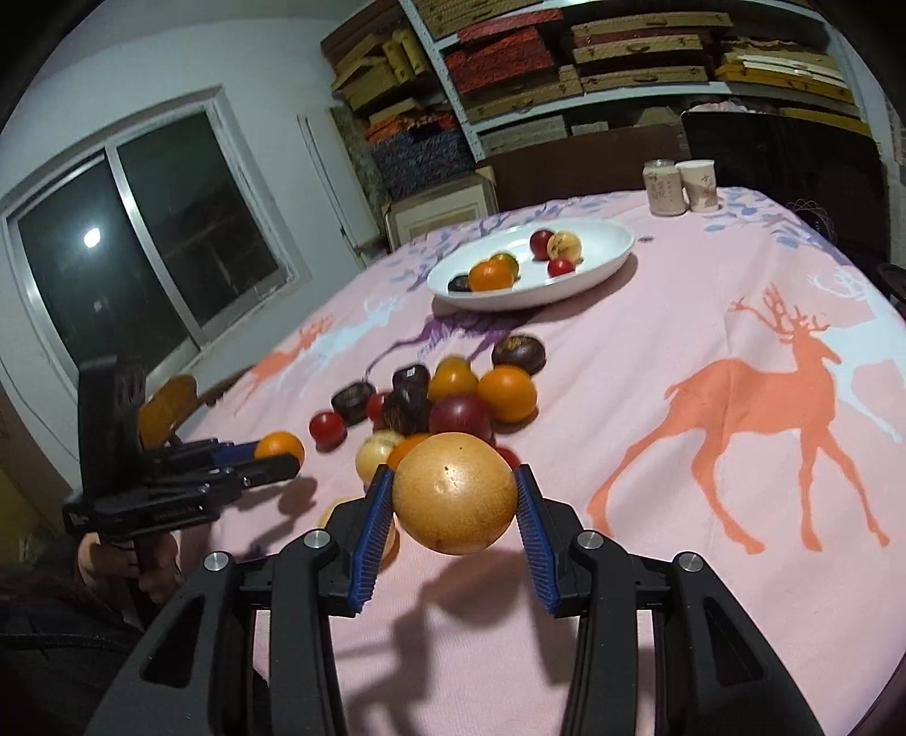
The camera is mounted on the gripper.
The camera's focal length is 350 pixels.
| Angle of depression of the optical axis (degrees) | 30 |
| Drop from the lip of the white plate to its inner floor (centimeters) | 3 |
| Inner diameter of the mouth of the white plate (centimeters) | 25 |
